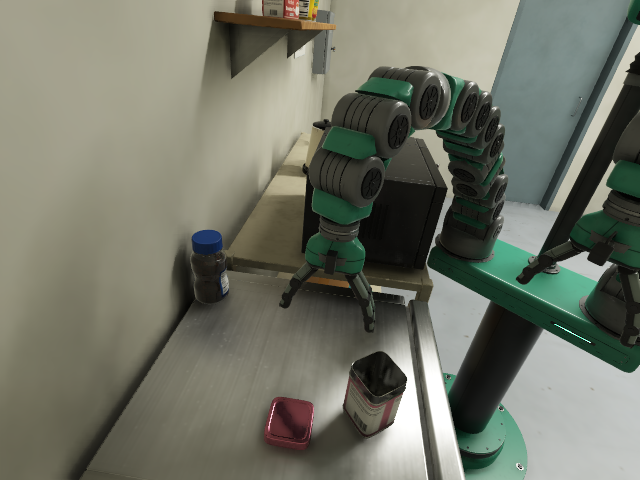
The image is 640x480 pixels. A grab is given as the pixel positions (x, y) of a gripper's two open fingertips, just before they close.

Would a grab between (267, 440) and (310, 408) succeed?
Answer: No

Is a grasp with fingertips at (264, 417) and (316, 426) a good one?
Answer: Yes

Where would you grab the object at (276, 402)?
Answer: [[263, 420], [316, 427]]

